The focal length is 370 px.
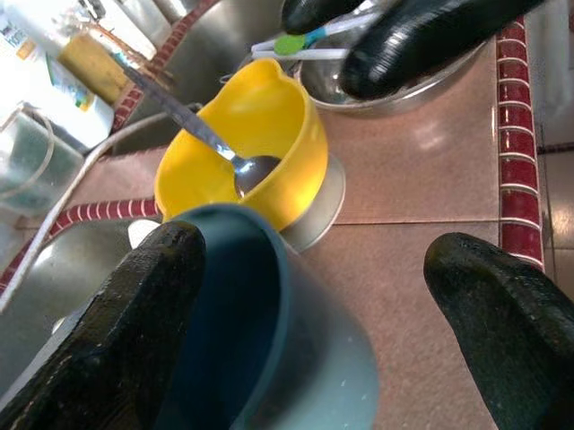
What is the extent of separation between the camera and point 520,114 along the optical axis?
8.05 inches

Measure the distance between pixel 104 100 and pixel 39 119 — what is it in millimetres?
137

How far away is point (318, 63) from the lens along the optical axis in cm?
28.4

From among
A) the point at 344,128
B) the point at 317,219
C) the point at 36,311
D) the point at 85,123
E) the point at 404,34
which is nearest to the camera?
the point at 404,34

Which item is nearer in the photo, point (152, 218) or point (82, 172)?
point (152, 218)

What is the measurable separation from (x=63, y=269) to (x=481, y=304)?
1.571ft

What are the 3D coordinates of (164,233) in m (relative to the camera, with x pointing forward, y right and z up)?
(0.091, -0.032, -0.005)

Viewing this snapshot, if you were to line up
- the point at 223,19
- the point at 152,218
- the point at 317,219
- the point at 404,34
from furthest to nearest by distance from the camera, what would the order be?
1. the point at 223,19
2. the point at 152,218
3. the point at 317,219
4. the point at 404,34

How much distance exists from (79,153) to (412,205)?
42.8 centimetres

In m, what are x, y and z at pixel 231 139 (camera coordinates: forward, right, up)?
(0.249, -0.040, 0.052)

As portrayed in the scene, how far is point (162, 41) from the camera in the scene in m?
0.622

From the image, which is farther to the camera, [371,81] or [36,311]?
[36,311]

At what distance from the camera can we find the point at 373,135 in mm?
245

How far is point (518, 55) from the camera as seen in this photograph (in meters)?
0.229

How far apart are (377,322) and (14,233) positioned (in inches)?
17.80

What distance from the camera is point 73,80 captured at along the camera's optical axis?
47.2 cm

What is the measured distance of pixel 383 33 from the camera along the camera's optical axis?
0.098 m

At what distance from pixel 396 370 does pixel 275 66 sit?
188 mm

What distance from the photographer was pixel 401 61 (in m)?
0.102

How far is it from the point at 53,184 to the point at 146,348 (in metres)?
0.432

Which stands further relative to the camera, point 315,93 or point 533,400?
point 315,93

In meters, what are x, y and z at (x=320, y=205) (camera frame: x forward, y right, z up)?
(0.218, 0.018, 0.006)

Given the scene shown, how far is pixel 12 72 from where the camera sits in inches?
16.09
